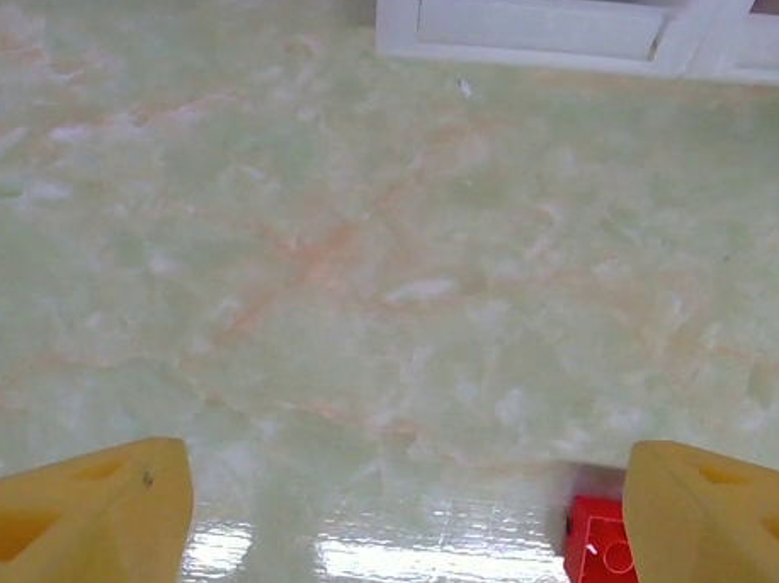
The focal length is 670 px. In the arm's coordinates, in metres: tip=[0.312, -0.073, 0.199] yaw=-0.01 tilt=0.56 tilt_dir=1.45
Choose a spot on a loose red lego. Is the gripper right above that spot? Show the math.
Loose red lego: pixel (604, 549)
Where the gripper would land: (378, 315)
Gap right in the image ≈ 0.090 m
Gap up in the image ≈ -0.091 m
Image right, in the arm's axes = (cos(yaw), sin(yaw)) = (cos(-0.01), sin(-0.01)) = (1.000, -0.010)
Image up, in the arm's axes = (-sin(yaw), cos(yaw)) = (0.010, 1.000)
Move = gap right × image right + gap up × image up = 0.090 × (1.000, -0.010) + (-0.091) × (0.010, 1.000) = (0.089, -0.092) m
Target = tip + move = (0.312, -0.073) + (0.089, -0.092) = (0.401, -0.165) m
Length of the move = √(0.089² + (-0.092)²) = 0.128 m
Lined up (within 0.02 m)? 0.128 ≥ 0.02, so no
